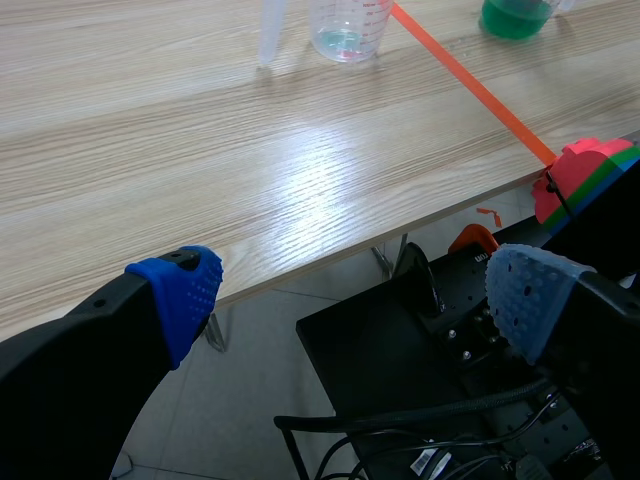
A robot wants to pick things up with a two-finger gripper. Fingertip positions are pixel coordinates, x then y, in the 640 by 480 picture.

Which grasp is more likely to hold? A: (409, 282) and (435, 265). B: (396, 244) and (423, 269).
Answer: A

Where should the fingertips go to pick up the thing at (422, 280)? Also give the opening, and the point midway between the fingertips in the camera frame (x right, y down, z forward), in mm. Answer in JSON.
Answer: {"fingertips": [[405, 282], [437, 263]], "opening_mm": 52, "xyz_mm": [130, 33, 521]}

